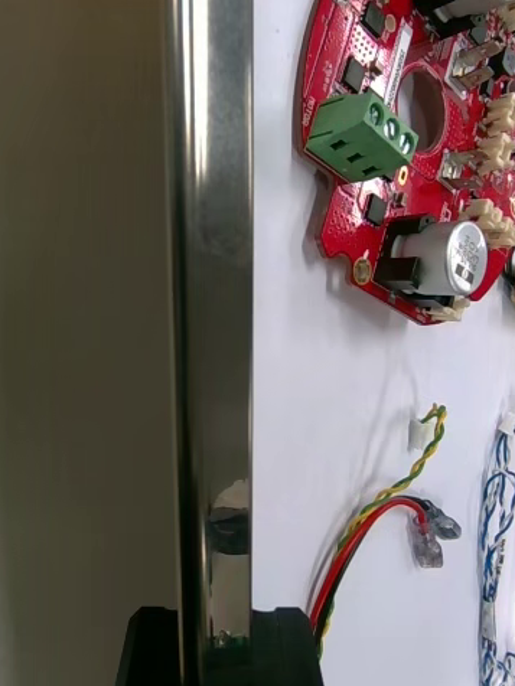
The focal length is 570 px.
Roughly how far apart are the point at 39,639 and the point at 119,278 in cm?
8.7

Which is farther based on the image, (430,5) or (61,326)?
(430,5)

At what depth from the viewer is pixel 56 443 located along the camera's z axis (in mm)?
125

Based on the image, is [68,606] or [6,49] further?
[68,606]

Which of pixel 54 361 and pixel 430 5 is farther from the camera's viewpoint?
pixel 430 5

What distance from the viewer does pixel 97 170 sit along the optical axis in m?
0.121

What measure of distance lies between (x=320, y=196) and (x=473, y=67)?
0.080 metres

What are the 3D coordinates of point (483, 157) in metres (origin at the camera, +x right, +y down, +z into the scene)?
(0.084, -0.069, 0.216)

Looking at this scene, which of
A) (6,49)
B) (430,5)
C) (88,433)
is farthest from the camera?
(430,5)

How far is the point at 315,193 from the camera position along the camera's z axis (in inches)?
7.22

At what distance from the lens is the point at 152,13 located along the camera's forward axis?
12.4cm

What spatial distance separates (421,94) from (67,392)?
0.156 metres

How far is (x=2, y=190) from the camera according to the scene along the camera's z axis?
0.360 feet

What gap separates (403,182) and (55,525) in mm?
149

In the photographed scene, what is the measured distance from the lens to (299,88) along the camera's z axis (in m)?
0.169

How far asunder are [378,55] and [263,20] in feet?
0.128

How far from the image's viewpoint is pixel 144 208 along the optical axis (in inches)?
5.12

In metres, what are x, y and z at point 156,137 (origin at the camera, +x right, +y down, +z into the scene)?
(-0.023, -0.047, 0.129)

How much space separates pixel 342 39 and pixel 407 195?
0.053 meters

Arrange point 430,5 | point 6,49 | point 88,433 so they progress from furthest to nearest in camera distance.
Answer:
point 430,5, point 88,433, point 6,49

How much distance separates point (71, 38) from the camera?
0.114 m

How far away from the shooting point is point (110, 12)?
0.118 m

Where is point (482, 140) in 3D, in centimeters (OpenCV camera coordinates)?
(8.3, -7.5, 21.5)
